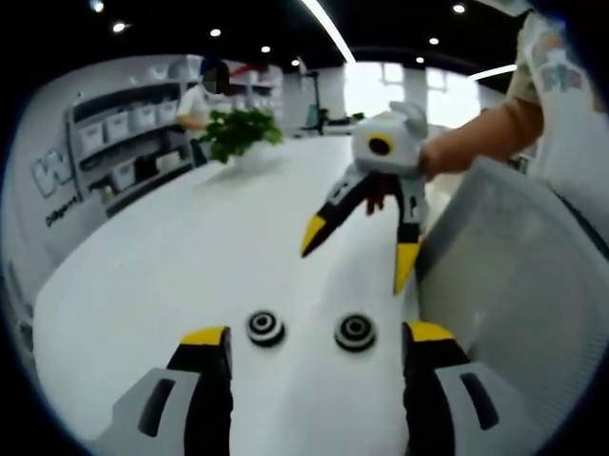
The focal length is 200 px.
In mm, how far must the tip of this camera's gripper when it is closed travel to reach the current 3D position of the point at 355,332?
86

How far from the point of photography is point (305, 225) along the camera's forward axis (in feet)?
1.307

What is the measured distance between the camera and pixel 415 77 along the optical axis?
3.155 m

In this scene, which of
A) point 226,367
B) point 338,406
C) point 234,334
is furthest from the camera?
point 234,334

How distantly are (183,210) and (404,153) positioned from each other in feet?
2.017

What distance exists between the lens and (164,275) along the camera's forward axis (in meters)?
0.293

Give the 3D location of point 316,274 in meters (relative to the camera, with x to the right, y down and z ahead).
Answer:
(0.007, 0.057, 0.285)

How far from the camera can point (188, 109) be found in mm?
1074

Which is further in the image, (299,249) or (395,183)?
(299,249)

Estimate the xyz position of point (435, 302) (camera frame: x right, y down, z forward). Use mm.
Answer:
(171, 95, 232)

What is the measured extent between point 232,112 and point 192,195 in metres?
0.366

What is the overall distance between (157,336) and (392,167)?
366 millimetres

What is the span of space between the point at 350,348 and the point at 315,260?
15.4 cm

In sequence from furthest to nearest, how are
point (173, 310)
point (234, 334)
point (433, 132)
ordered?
1. point (433, 132)
2. point (173, 310)
3. point (234, 334)

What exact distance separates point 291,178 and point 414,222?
54.2 centimetres

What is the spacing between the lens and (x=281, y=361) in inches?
7.00

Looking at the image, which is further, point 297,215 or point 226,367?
point 297,215

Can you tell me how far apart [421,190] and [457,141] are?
139 millimetres

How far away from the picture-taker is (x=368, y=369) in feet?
0.533

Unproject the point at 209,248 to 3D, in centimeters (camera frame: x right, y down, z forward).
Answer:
(-19.7, 2.7, 35.6)

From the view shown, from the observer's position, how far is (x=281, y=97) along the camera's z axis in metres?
3.571

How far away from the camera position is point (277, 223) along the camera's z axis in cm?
41.4

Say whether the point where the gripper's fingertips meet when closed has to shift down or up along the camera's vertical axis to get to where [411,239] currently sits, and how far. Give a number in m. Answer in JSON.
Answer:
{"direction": "up", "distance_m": 0.053}

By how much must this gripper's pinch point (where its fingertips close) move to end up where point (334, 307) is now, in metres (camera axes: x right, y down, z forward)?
(0.024, 0.030, 0.118)

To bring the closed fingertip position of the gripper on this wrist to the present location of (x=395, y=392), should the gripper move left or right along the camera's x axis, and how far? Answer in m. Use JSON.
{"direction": "right", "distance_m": 0.075}

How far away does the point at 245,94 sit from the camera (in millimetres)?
2665
